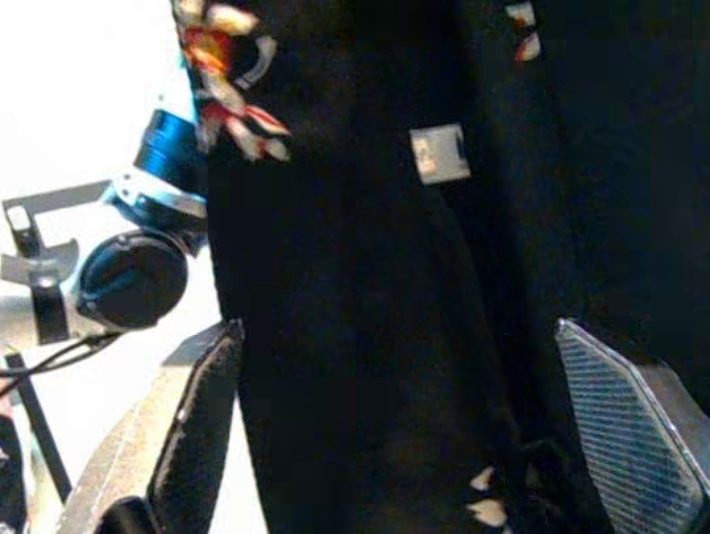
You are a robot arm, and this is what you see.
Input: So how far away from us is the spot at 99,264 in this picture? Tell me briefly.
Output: Estimated at 298 mm.
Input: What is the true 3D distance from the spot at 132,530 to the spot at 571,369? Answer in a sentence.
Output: I get 83 mm.
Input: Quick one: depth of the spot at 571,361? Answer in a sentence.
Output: The camera is 108 mm from the spot at 571,361.
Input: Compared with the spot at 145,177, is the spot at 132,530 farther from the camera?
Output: Nope.
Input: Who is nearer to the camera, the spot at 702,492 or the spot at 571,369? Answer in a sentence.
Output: The spot at 702,492 is in front.
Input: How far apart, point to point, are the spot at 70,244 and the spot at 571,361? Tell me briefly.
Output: Somewhere around 292 mm.
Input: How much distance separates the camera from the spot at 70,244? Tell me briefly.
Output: 309 mm or so.
